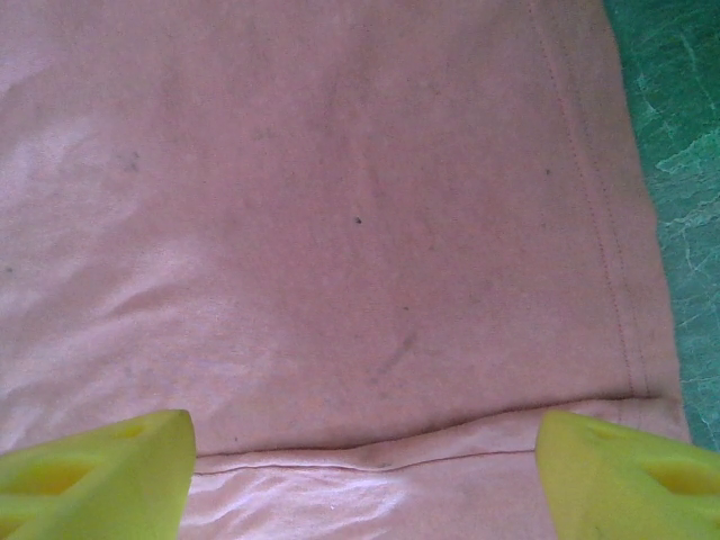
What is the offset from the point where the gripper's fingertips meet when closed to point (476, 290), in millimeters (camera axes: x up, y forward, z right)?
(25, 81, 44)

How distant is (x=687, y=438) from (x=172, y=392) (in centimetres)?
23.3

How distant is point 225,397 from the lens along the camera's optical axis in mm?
212

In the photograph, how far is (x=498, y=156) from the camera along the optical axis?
0.156m

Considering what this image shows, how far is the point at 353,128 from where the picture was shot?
16.0cm

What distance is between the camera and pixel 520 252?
0.166 m

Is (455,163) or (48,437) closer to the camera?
(455,163)

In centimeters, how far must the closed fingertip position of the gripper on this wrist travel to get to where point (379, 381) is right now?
10.4

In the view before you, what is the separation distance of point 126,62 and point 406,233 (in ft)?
0.408

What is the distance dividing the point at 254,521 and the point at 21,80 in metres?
0.235

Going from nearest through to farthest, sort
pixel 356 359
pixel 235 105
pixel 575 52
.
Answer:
pixel 575 52
pixel 235 105
pixel 356 359

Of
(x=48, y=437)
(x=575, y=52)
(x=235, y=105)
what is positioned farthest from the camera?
(x=48, y=437)

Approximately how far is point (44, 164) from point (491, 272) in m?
0.191

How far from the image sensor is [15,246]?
0.201 metres

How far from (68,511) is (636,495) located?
0.256 feet

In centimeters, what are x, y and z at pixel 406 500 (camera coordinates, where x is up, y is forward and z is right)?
(-11.6, 21.7, 2.1)

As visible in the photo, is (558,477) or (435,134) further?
(435,134)

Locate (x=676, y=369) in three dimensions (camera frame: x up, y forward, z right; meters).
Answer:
(-0.041, 0.173, 0.124)

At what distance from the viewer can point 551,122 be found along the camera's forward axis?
15.0 centimetres

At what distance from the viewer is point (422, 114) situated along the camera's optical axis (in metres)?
0.155

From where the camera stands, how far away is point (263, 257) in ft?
0.601

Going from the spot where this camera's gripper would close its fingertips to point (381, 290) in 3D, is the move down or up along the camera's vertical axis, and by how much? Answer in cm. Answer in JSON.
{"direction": "up", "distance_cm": 2.5}

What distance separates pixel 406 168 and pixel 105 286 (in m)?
0.147

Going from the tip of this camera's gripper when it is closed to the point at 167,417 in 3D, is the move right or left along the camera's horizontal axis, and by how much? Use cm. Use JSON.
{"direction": "left", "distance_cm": 3.9}

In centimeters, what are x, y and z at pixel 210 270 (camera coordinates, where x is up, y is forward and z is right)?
(-0.2, 18.9, -6.6)

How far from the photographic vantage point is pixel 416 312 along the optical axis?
181mm

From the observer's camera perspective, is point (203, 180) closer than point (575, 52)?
No
